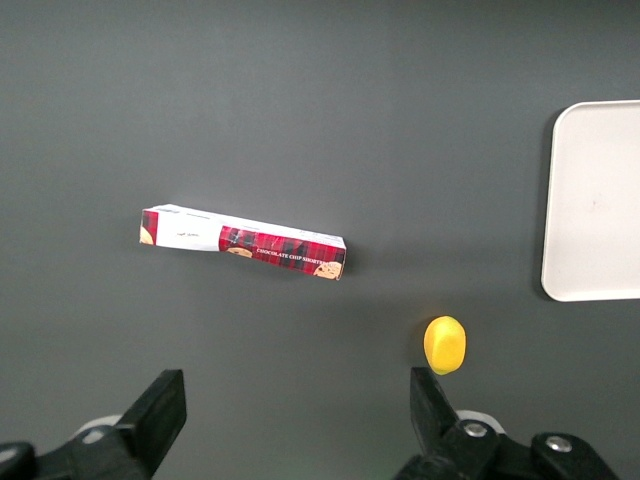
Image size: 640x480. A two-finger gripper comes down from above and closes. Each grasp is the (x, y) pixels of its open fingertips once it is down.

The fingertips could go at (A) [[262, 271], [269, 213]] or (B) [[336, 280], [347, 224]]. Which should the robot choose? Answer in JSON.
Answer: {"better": "A", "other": "off_balance"}

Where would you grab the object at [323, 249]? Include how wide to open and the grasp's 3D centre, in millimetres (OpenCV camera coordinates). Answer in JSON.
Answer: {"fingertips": [[244, 259], [250, 217]], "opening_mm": 52, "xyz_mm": [-91, -8, 467]}

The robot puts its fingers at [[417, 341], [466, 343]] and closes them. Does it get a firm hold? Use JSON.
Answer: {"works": true}

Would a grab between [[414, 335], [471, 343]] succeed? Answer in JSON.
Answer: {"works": true}

